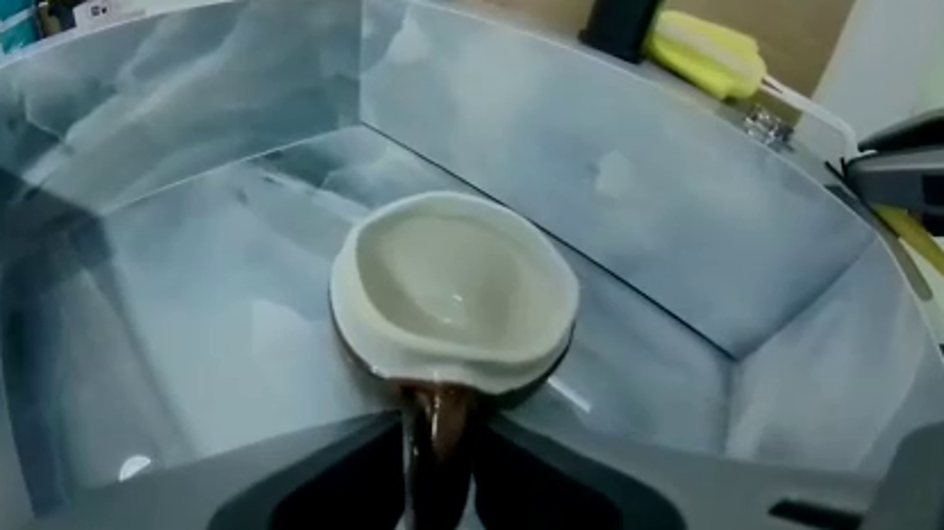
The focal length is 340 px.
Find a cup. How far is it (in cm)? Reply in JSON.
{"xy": [453, 285], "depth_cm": 17.1}
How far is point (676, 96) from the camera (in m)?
0.158
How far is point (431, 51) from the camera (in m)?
0.247
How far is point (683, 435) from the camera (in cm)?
15.5
